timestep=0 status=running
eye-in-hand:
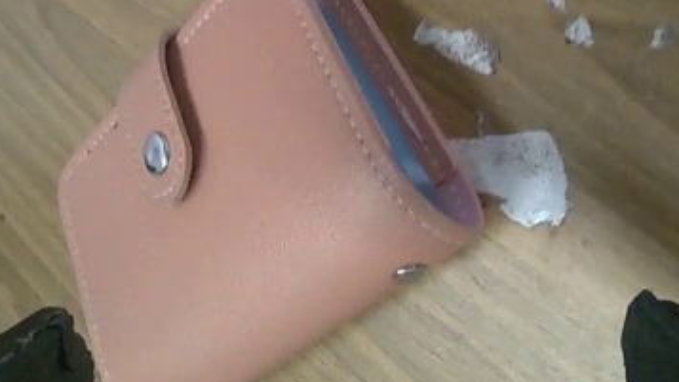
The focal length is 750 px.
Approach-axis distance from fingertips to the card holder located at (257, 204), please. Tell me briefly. 5.5 cm from the fingertips.
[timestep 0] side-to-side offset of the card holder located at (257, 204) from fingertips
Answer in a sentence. It comes to 2.0 cm left.
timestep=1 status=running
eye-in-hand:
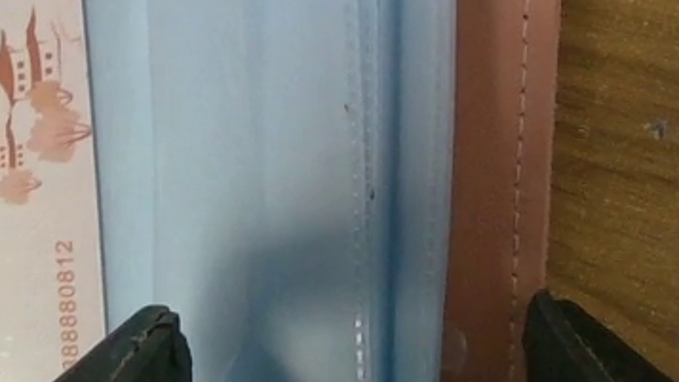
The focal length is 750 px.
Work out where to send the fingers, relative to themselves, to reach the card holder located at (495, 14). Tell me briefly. About 1.7 cm right, 3.9 cm up and 1.7 cm forward.
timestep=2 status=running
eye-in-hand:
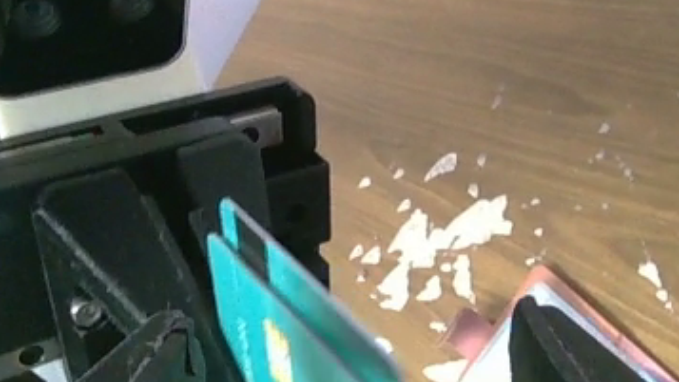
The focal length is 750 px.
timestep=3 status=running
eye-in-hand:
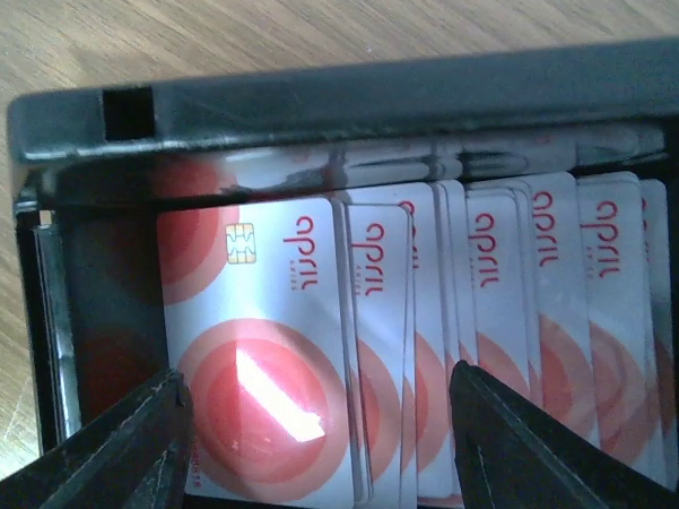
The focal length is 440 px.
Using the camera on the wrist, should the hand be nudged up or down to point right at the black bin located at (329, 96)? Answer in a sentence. Shift up.
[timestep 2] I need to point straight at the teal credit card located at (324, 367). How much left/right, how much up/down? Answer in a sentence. Move the gripper 0.4 cm left and 0.4 cm down.
